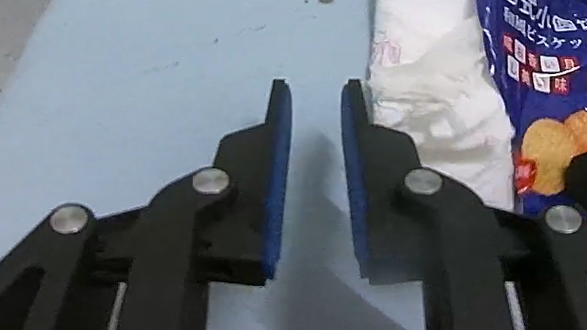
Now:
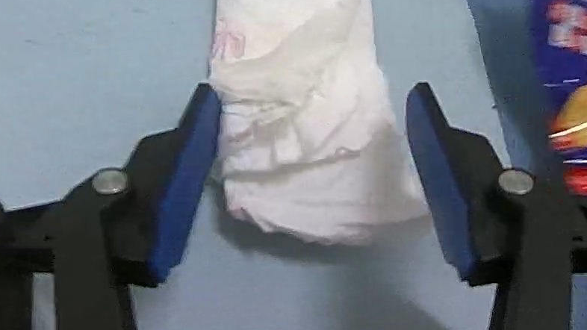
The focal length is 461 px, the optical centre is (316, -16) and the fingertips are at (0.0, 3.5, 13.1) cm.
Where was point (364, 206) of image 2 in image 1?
[508, 194]
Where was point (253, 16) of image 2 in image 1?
[408, 28]
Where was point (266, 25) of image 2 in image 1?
[419, 36]
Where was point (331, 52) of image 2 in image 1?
[473, 60]
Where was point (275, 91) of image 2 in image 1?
[427, 91]
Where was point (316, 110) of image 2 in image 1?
[463, 107]
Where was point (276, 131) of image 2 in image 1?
[430, 120]
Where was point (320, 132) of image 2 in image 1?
[469, 123]
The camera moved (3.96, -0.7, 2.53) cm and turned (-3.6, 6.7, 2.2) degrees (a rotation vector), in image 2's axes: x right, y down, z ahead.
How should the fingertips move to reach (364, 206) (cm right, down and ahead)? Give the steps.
Same point in image 1: (508, 194)
Lens distortion: too large to triangulate
Depth ≈ 11.1 cm
Right of the camera ≈ 1.3 cm
Down from the camera ≈ 5.9 cm
Offset = (right, down, depth) - fingertips = (1.3, 5.9, 11.1) - (0.0, 3.5, 13.1) = (1.3, 2.4, -2.0) cm
Between the fingers? maybe
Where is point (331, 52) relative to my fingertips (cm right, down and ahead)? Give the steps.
Same point in image 1: (473, 60)
Lens distortion: too large to triangulate
Depth ≈ 13.8 cm
Right of the camera = (x - centre x) × depth / focal length = (331 - 316) × 13.8 / 461 = 0.4 cm
Down from the camera = (y - centre y) × depth / focal length = (52 - (-16)) × 13.8 / 461 = 2.0 cm
Offset = (right, down, depth) - fingertips = (0.4, 2.0, 13.8) - (0.0, 3.5, 13.1) = (0.4, -1.5, 0.7) cm
Between the fingers? maybe
